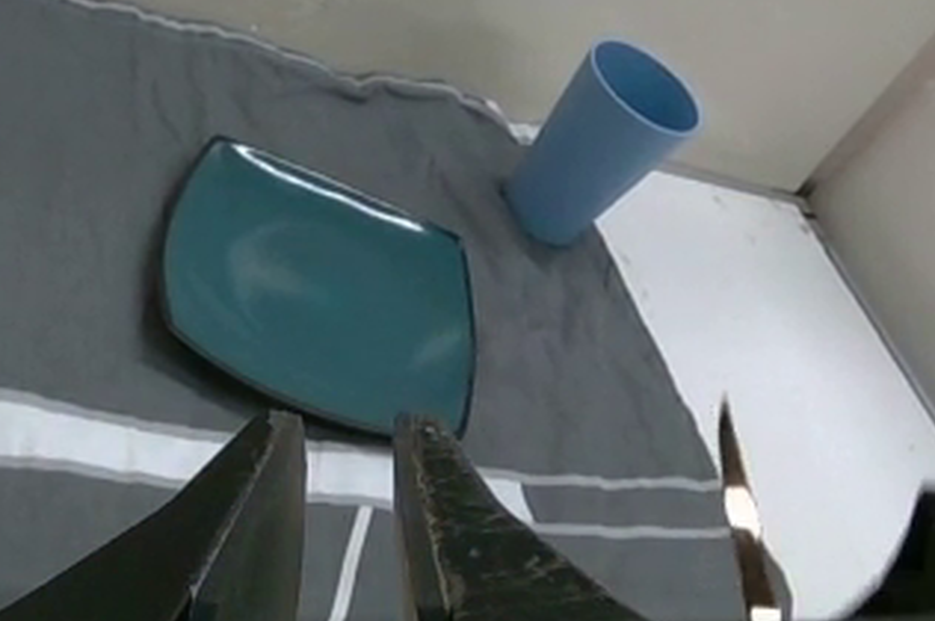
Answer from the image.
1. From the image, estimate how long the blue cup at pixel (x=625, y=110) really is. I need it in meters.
0.136 meters.
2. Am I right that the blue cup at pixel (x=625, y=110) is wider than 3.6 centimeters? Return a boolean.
true
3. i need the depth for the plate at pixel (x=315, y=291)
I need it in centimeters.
Close to 63.2 centimeters.
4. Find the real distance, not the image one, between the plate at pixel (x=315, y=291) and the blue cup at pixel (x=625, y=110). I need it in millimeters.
That's roughly 230 millimeters.
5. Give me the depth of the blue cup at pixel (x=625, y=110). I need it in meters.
About 0.709 meters.
